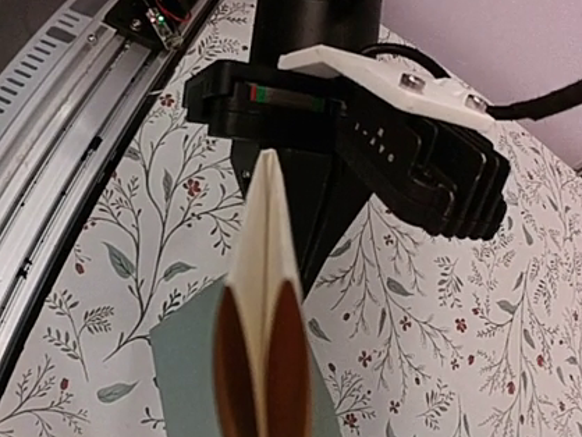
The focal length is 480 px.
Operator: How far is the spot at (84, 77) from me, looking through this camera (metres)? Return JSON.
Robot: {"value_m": 0.394}
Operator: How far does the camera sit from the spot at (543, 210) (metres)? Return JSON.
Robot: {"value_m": 0.652}
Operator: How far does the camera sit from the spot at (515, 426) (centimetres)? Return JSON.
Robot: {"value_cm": 46.4}
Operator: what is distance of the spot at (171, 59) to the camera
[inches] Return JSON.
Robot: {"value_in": 17.7}
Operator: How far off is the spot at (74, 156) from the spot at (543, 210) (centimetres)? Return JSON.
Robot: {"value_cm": 63.3}
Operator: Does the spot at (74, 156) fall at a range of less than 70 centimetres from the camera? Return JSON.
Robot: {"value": true}
